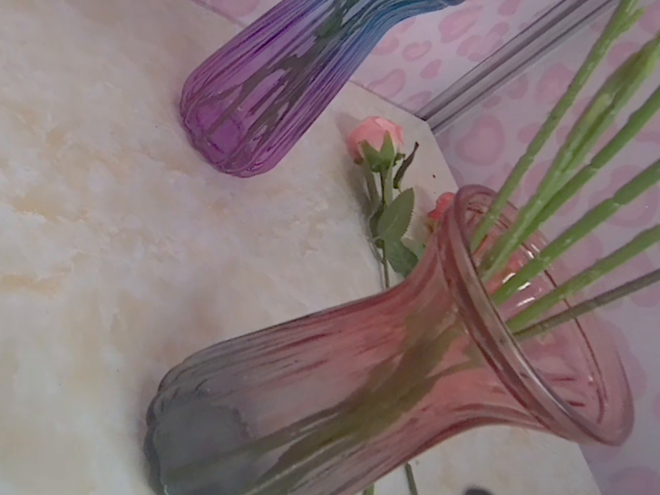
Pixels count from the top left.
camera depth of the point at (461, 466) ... 590 mm
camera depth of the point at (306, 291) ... 536 mm
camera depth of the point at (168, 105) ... 508 mm
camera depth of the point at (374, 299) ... 296 mm
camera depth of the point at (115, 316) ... 368 mm
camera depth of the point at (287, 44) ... 461 mm
